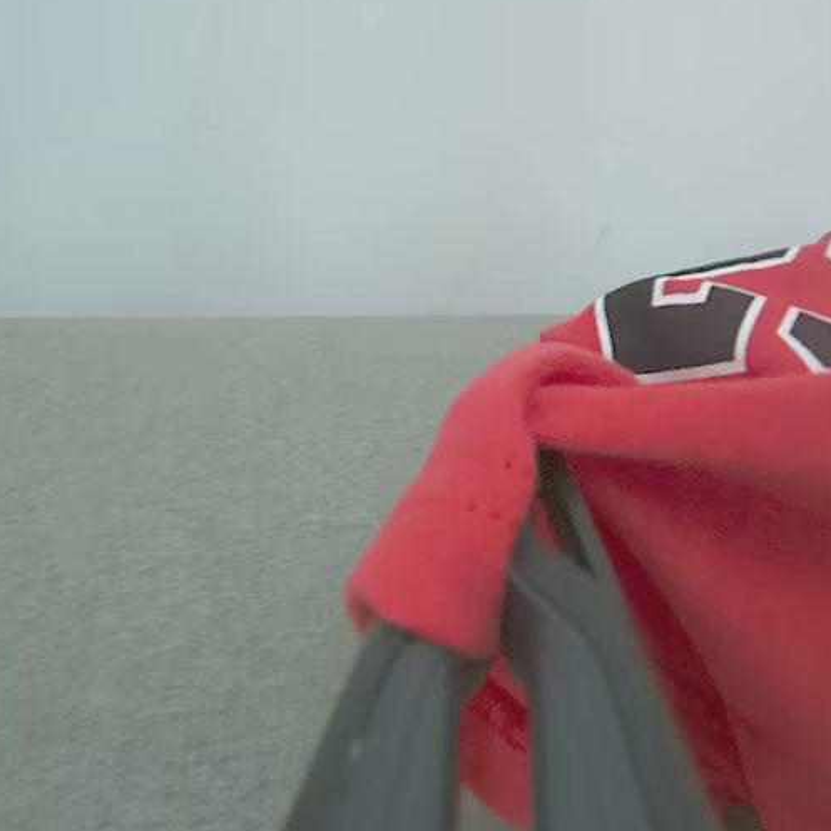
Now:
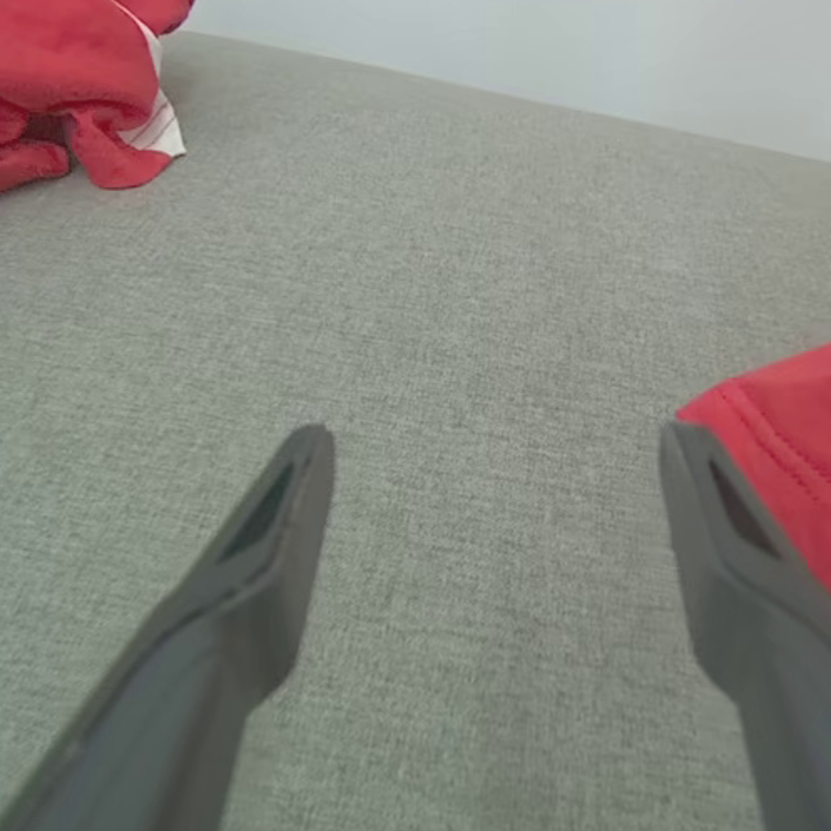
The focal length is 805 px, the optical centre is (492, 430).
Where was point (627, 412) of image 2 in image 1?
[307, 734]
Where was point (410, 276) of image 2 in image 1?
[46, 621]
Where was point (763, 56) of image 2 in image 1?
[446, 219]
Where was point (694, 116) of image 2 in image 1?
[398, 284]
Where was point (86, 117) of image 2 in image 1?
out of view
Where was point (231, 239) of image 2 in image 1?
out of view
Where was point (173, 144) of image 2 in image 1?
out of view
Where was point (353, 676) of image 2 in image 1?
out of view
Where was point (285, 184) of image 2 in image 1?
out of view
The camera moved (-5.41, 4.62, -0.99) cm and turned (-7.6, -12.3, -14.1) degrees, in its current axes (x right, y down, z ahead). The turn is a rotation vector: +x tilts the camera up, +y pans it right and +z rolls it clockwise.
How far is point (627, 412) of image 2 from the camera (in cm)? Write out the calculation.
In image 1: (307, 734)
Lens distortion: small
Without the rotation = (307, 734) rotated by (7.6, 12.3, 14.1) degrees = (434, 581)
Disparity in x = 434 - 627 = -193 px
Pixels from centre = 434 - 492 = -58 px
Depth = (focal length × move right - pixels from centre × move ahead) / disparity = (805 × (-5.41) - (-58) × (-0.99)) / (-193) = (-4355.05 - 57.42) / (-193) = -4412.47 / (-193) = 22.9 cm
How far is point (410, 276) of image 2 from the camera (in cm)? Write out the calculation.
In image 1: (46, 621)
Lens distortion: small
Without the rotation = (46, 621) rotated by (7.6, 12.3, 14.1) degrees = (237, 418)
Disparity in x = 237 - 410 = -173 px
Pixels from centre = 237 - 492 = -255 px
Depth = (focal length × move right - pixels from centre × move ahead) / disparity = (805 × (-5.41) - (-255) × (-0.99)) / (-173) = (-4355.05 - 252.45) / (-173) = -4607.5 / (-173) = 26.6 cm
